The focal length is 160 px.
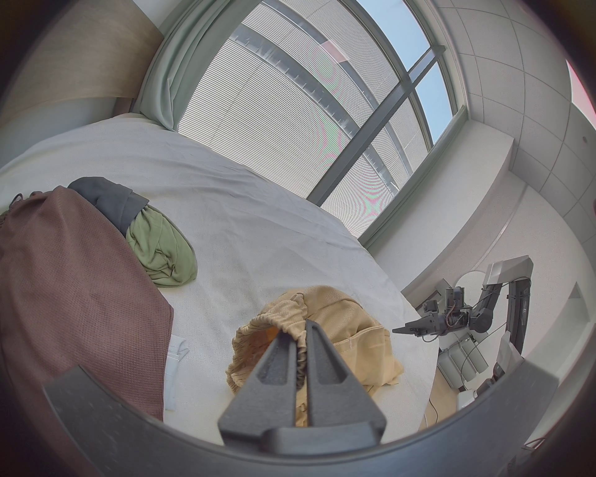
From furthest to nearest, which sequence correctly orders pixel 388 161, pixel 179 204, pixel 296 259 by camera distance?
pixel 388 161, pixel 296 259, pixel 179 204

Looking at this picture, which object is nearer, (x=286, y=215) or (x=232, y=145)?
(x=286, y=215)

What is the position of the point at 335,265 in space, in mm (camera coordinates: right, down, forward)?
(153, 106, 640)

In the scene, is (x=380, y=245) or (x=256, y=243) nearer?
(x=256, y=243)

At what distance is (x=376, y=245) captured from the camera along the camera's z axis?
82.15 inches

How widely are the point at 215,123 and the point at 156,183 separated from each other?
837mm

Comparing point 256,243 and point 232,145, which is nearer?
point 256,243

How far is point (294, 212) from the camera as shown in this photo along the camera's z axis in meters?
0.85

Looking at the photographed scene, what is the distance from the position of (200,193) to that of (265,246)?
0.24 meters

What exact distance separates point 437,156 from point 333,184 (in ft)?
5.41

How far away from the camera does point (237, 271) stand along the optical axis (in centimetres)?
29.7

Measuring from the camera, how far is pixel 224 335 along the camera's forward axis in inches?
7.55

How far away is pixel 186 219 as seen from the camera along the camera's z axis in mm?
303

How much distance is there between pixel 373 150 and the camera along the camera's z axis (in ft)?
4.56

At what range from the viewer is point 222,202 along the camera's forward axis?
451 millimetres

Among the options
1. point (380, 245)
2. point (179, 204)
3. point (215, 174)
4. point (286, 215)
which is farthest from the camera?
point (380, 245)

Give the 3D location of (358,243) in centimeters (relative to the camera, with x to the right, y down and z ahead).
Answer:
(54.7, 4.4, 138.9)

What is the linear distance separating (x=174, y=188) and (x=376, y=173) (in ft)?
5.95

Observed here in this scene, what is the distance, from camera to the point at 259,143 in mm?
1063

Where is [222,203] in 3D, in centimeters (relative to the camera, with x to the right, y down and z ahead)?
(-22.4, -10.5, 44.6)

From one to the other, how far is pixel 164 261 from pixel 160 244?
26 millimetres

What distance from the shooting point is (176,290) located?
19.2cm

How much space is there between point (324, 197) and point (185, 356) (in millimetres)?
1539
